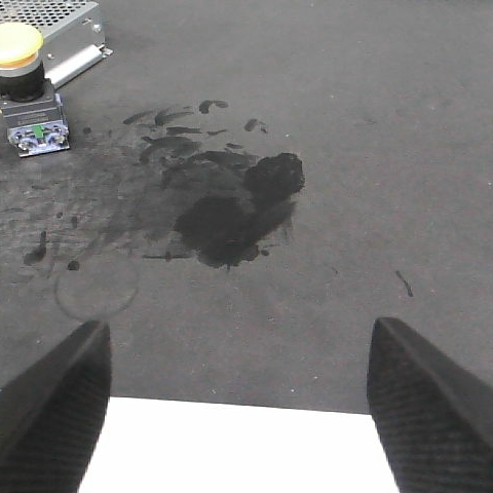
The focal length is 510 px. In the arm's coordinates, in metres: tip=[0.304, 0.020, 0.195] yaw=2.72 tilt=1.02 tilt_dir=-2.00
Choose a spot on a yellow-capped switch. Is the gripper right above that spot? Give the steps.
Yellow-capped switch: at (6, 44)
Spot straight below the gripper: (232, 459)
Offset right in the picture ≈ -0.132 m
Offset up in the picture ≈ 0.213 m
Picture right, in the arm's axes = (cos(yaw), sin(yaw)) = (cos(2.72), sin(2.72)) = (-0.912, 0.409)
Picture up, in the arm's axes = (-sin(yaw), cos(yaw)) = (-0.409, -0.912)
Move = offset right · picture right + offset up · picture up = -0.132 · (-0.912, 0.409) + 0.213 · (-0.409, -0.912) = (0.033, -0.248) m
New position = tip + move = (0.304, 0.020) + (0.033, -0.248) = (0.337, -0.228) m
Distance to move = √(0.033² + (-0.248)²) = 0.250 m
Lined up (within 0.02 m)? 0.250 ≥ 0.02, so no
